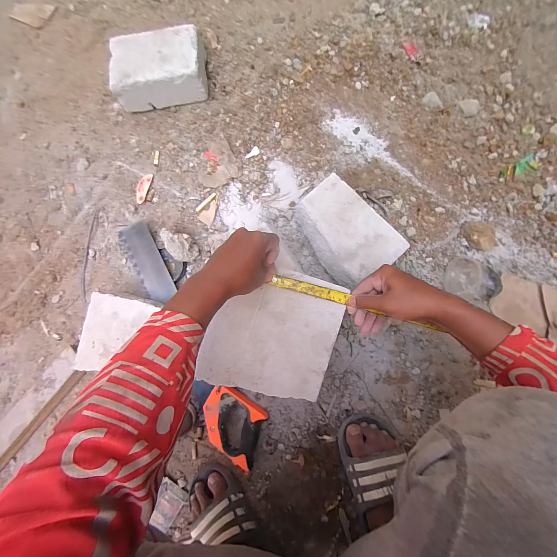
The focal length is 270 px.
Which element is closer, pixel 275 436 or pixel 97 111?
pixel 275 436

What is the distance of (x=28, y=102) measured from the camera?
0.717 metres

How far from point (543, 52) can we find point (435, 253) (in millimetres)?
509

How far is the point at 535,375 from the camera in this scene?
29.8 centimetres

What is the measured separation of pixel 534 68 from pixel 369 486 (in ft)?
2.995

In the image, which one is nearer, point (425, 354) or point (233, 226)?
point (425, 354)

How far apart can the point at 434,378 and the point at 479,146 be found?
1.610 ft

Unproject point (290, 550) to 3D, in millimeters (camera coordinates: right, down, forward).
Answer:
(24, 530, 535)

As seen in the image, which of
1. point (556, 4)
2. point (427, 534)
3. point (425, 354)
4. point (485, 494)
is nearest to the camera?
point (485, 494)

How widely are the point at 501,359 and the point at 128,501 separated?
40.3 centimetres

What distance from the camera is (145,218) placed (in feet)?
2.159

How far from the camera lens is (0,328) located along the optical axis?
0.647 metres

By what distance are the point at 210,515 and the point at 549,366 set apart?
58.6cm

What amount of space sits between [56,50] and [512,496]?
117.9 centimetres

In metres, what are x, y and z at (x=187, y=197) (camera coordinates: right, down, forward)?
(-0.210, -0.187, 0.634)

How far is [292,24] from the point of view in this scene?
25.86 inches

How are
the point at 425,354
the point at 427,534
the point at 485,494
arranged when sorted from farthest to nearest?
the point at 425,354, the point at 427,534, the point at 485,494

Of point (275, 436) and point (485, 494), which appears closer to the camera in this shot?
point (485, 494)

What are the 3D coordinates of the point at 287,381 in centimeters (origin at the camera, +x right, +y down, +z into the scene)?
(1.4, 15.7, 42.0)

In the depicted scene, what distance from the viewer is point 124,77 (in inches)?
23.31

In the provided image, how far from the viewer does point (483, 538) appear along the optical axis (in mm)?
170

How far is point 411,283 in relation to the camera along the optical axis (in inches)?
14.52

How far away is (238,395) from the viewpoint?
1.823ft
